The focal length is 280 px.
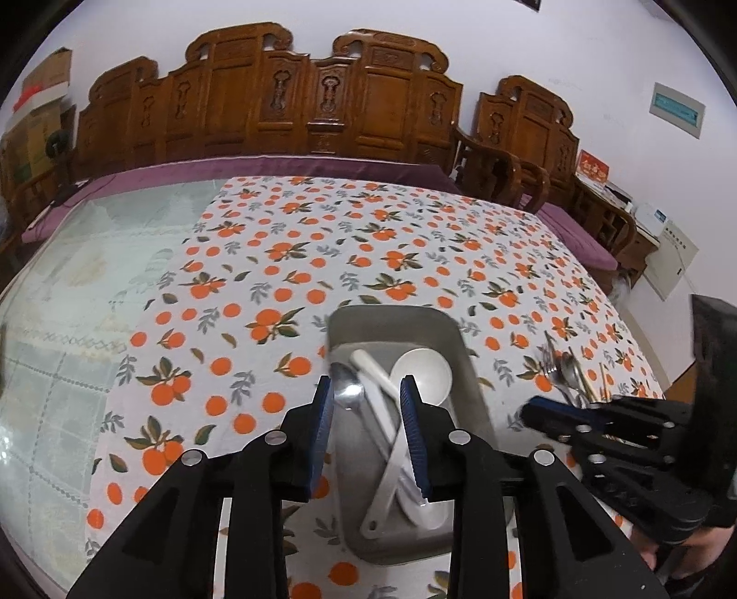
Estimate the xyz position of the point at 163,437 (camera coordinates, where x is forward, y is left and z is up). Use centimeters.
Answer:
(18.3, 17.9, -10.9)

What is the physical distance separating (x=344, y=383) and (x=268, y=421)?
77mm

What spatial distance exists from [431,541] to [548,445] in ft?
0.534

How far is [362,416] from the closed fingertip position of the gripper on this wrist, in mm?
119

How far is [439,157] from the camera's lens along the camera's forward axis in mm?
1147

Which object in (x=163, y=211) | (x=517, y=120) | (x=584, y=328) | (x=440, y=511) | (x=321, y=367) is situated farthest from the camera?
(x=517, y=120)

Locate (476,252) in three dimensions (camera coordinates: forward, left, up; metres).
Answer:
(0.467, -0.192, 0.107)

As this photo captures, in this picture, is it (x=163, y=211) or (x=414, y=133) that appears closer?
(x=163, y=211)

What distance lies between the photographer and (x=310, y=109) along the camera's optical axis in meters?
0.973

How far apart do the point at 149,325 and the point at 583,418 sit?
1.338 feet

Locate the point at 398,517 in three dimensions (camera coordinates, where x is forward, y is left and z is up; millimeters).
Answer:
(177, -24, -158)

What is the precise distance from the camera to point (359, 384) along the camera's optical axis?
0.825 ft

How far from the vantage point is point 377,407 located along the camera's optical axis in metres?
0.236

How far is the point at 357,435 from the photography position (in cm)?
22.3

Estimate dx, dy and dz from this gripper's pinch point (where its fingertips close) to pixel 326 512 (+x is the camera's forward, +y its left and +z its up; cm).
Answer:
(4.5, 3.1, -11.7)

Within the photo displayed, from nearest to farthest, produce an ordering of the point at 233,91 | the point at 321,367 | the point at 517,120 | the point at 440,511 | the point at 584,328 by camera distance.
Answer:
the point at 440,511 < the point at 321,367 < the point at 584,328 < the point at 233,91 < the point at 517,120

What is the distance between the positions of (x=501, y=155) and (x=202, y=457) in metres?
0.992

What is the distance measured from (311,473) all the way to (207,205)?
54.9 centimetres

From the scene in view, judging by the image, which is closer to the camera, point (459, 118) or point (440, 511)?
point (440, 511)

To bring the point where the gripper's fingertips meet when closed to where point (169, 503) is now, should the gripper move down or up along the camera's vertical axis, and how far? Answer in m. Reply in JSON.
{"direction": "down", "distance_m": 0.016}

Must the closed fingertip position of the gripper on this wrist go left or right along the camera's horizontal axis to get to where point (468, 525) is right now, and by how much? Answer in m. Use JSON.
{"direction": "right", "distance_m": 0.023}

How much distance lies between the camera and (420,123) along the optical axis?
3.463 ft

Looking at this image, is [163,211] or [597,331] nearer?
[597,331]

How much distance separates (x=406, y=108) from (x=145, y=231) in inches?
45.22

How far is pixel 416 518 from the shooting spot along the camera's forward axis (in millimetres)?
167

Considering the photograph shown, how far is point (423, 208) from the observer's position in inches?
21.96

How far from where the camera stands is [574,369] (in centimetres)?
29.1
